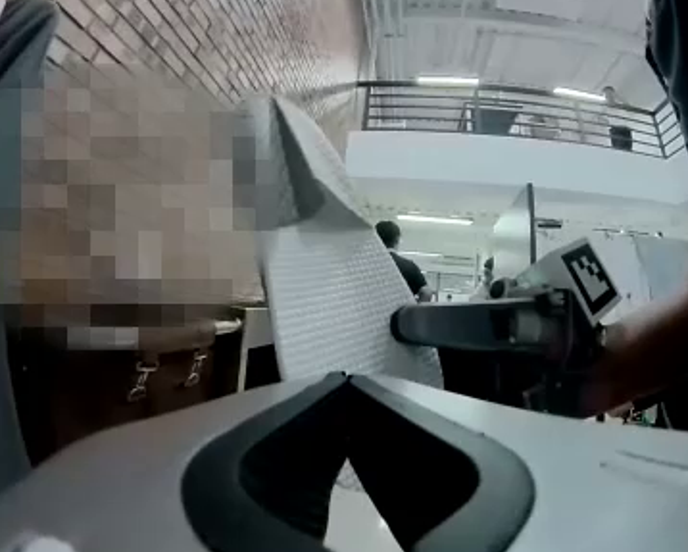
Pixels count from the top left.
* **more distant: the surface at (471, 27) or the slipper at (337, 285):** The surface at (471, 27)
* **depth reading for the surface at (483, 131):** 10ft
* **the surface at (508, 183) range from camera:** 9ft
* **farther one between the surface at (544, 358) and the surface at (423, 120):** The surface at (423, 120)
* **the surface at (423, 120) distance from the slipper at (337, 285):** 13ft
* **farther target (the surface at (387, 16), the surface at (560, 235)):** The surface at (387, 16)
